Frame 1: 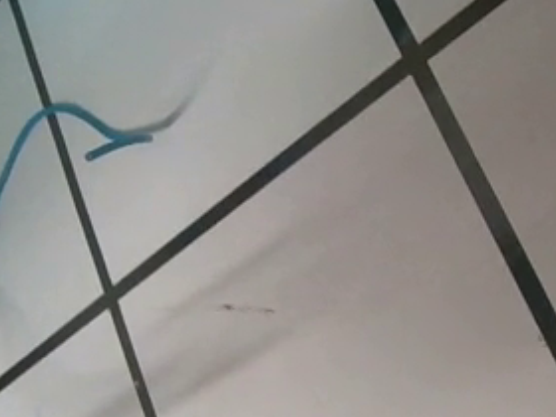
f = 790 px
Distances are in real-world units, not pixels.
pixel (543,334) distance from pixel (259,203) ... 7 cm
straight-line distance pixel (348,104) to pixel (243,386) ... 6 cm
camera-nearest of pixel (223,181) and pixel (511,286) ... pixel (511,286)
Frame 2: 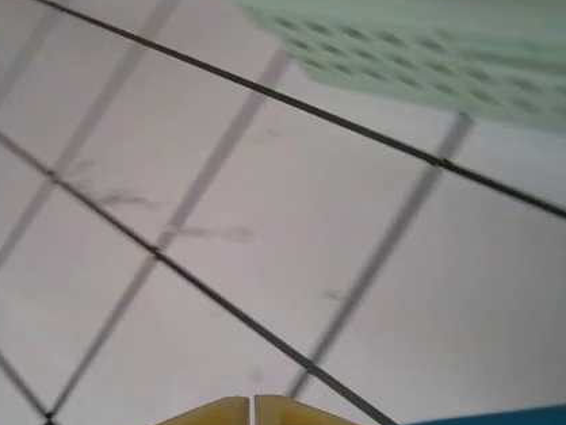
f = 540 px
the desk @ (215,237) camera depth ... 26 cm
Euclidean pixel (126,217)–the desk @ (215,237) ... 6 cm
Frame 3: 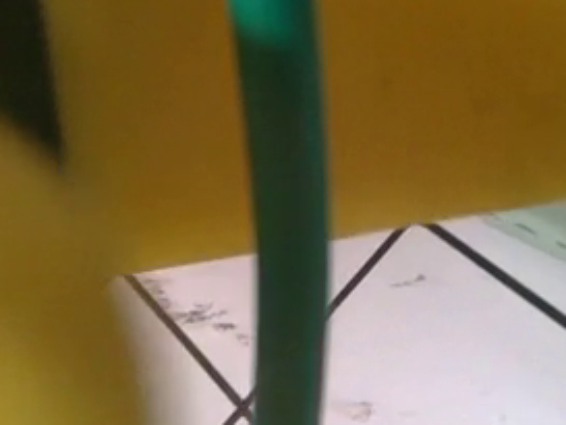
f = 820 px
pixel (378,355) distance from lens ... 30 cm
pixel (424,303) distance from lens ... 30 cm
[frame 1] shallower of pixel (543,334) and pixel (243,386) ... pixel (543,334)
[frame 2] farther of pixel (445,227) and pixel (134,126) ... pixel (134,126)
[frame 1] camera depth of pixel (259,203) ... 17 cm
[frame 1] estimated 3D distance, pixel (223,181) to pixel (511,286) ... 7 cm
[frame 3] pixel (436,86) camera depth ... 6 cm
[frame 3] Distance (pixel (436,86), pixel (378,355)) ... 25 cm
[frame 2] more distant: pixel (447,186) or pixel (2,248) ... pixel (2,248)
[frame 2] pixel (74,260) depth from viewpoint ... 29 cm
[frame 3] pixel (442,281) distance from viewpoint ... 30 cm
